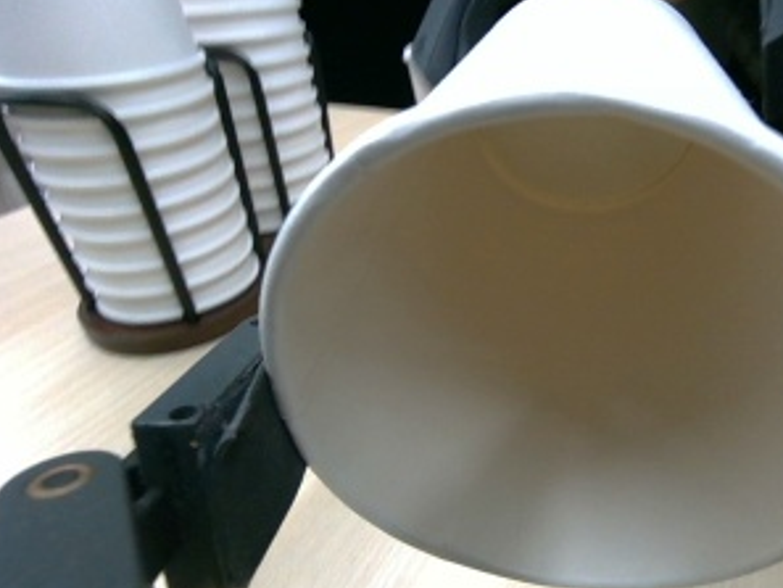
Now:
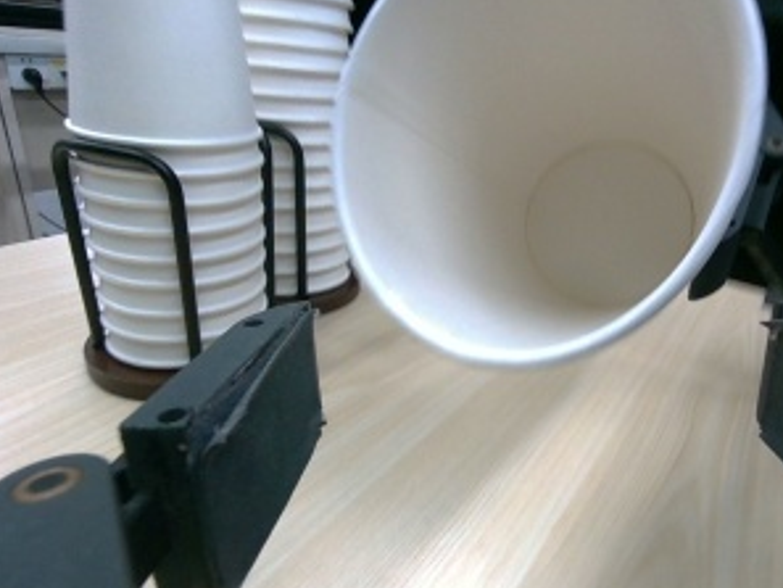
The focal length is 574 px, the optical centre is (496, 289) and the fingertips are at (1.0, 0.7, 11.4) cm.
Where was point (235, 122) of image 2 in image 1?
[171, 48]
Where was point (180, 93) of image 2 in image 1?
[103, 23]
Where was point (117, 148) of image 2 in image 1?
[48, 97]
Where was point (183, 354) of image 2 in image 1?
[174, 304]
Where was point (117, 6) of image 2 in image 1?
out of view
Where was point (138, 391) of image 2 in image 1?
[137, 347]
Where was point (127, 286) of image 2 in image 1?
[99, 243]
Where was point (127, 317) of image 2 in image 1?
[109, 275]
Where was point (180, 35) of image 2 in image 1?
out of view
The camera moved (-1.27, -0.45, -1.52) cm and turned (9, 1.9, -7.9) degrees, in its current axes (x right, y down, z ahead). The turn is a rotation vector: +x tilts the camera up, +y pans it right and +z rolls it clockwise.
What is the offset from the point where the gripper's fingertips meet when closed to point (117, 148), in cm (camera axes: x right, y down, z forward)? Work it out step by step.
Same point in image 1: (48, 97)
Lens distortion: small
Corrected for the turn = (48, 97) rotated by (-9, -1.9, 7.9) degrees = (63, 131)
Shift in x = 63 − 117 = -54 px
Pixels from centre = 63 − 496 = -433 px
Depth = (focal length × move right − pixels from centre × move ahead) ÷ shift = (574 × (-1.27) − (-433) × (-1.52)) ÷ (-54) = (-728.98 − 658.16) ÷ (-54) = -1387.14 ÷ (-54) = 25.7 cm
Right of the camera ≈ -17.1 cm
Down from the camera ≈ -6.4 cm
From the fingertips = (right, down, depth) − fingertips = (-17.1, -6.4, 25.7) − (1.0, 0.7, 11.4) = (-18.1, -7.1, 14.3) cm
Would the fingertips close on that exact spot? no
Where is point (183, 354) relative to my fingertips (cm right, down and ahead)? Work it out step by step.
Same point in image 1: (174, 304)
Lens distortion: small
Corrected for the turn = (174, 304) rotated by (-9, -1.9, 7.9) degrees = (140, 349)
Shift in x = 140 − 183 = -43 px
Pixels from centre = 140 − 496 = -356 px
Depth = (focal length × move right − pixels from centre × move ahead) ÷ shift = (574 × (-1.27) − (-356) × (-1.52)) ÷ (-43) = (-728.98 − 541.12) ÷ (-43) = -1270.1 ÷ (-43) = 29.5 cm
Right of the camera = (x − centre x) × depth ÷ focal length = (183 − 496) × 29.5 ÷ 574 = -16.1 cm
Down from the camera = (y − centre y) × depth ÷ focal length = (354 − 289) × 29.5 ÷ 574 = 3.3 cm
From the fingertips = (right, down, depth) − fingertips = (-16.1, 3.3, 29.5) − (1.0, 0.7, 11.4) = (-17.1, 2.6, 18.1) cm
Would the fingertips close on that exact spot? no
